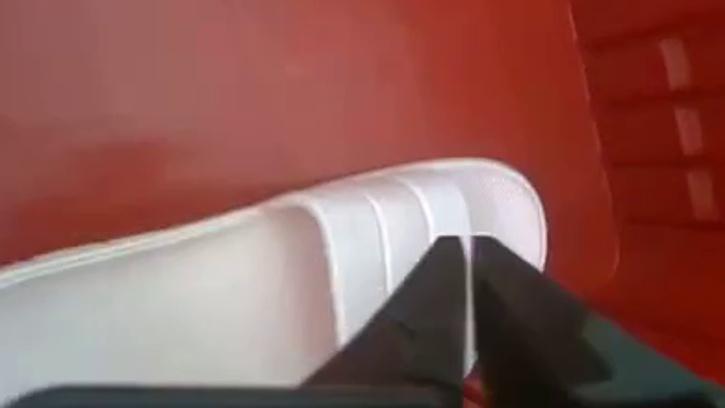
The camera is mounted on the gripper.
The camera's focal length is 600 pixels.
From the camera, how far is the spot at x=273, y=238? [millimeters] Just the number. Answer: 244
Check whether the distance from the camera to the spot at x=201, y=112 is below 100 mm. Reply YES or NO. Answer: NO.
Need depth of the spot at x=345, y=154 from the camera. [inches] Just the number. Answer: 11.1
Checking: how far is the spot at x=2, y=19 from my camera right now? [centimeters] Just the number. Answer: 23.0
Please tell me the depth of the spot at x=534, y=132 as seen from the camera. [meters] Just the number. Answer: 0.319
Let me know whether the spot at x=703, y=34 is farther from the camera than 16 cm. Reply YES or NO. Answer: YES.
